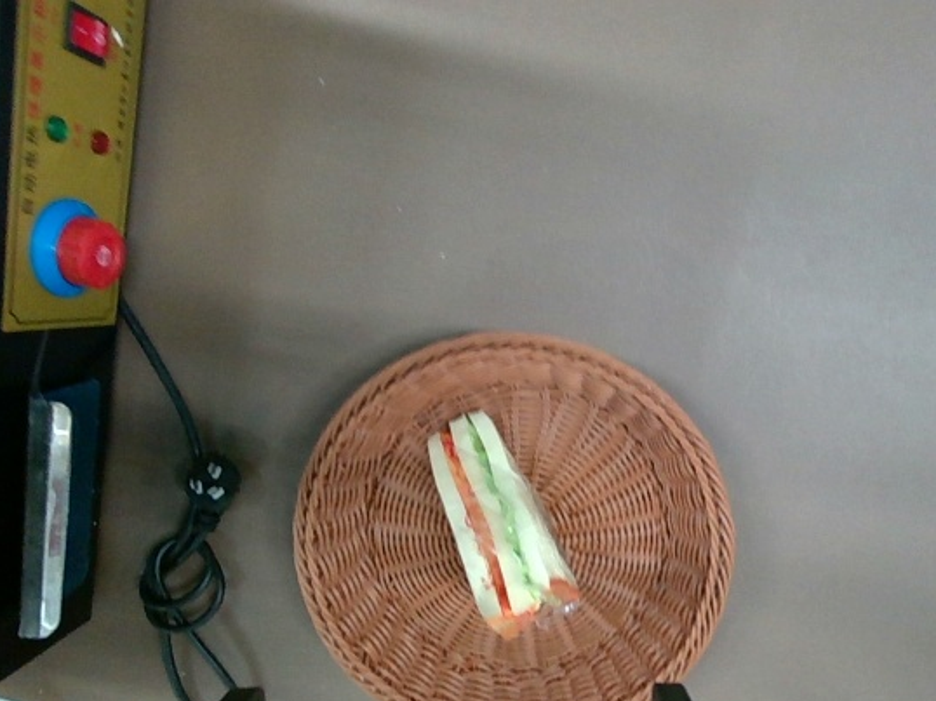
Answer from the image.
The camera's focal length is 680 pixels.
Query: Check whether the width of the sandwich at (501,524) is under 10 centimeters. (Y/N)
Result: Y
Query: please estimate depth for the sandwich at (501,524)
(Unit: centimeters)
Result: 40.6 centimeters
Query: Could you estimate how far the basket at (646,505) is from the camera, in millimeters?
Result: 482 millimeters
